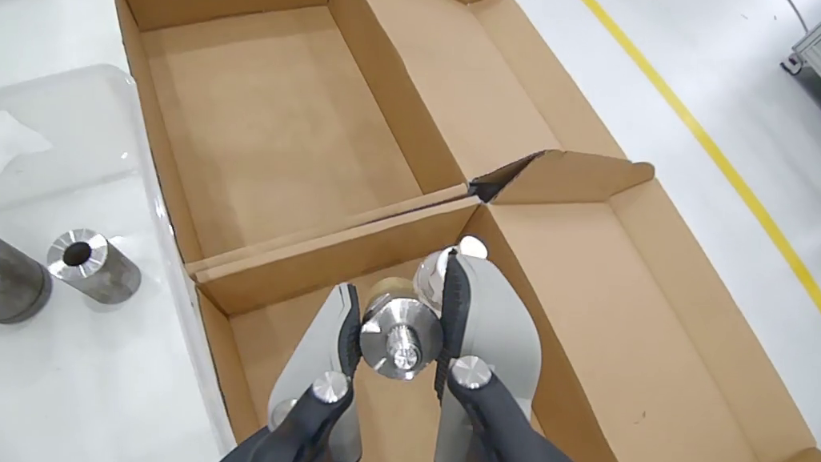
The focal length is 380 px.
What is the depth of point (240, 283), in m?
0.258
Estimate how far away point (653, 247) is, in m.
0.404
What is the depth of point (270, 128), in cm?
36.2
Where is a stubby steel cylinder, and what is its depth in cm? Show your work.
Location: (81, 256)
Edges: (81, 291), (108, 242)
Size in the image = sqrt((108 - 81)^2 + (291 - 242)^2) = 56 px
Physical size: about 3.7 cm
Distance = focal length * physical size / size in the image = 380 * 3.7 / 56 = 25.1 cm
